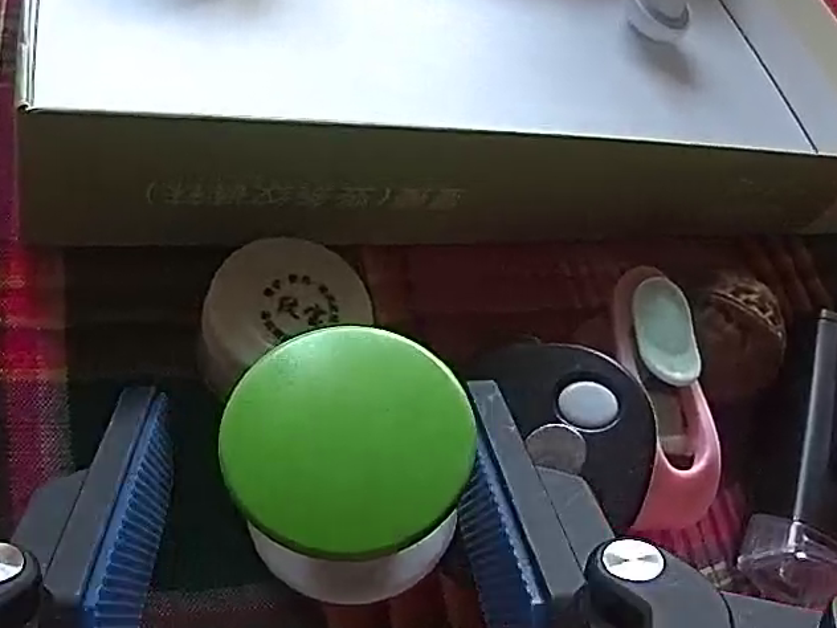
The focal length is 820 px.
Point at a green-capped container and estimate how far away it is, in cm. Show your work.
Pixel: (344, 477)
Endpoints: (242, 516), (472, 405)
Apparent span = √((472 - 242)² + (516 - 405)²) = 255 px
Physical span ≈ 3.3 cm
Distance = focal length × physical span / apparent span = 820 × 3.3 / 255 = 10.6 cm
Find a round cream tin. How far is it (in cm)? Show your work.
Pixel: (282, 309)
Endpoints: (200, 338), (348, 264)
Apparent span = √((348 - 200)² + (338 - 264)²) = 165 px
Physical span ≈ 2.7 cm
Distance = focal length × physical span / apparent span = 820 × 2.7 / 165 = 13.4 cm
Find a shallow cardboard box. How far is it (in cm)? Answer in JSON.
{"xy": [441, 186], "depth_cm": 14.8}
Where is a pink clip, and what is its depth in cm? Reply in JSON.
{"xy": [672, 398], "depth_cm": 13.8}
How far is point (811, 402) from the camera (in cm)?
14.5
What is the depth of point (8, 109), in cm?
16.0
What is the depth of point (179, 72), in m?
0.17
